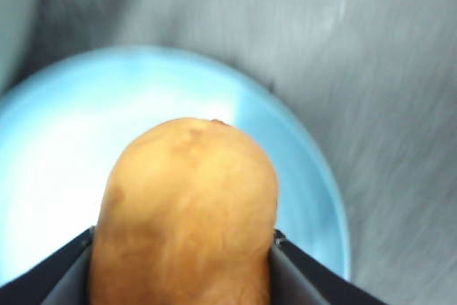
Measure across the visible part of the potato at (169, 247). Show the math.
Physical size ≈ 4.8 cm
Opposite edges: (93, 242), (268, 255)
Size in the image = √((268 - 93)² + (255 - 242)²) = 175 px
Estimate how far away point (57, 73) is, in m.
0.20
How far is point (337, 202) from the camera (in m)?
0.19
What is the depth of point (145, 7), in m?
0.23
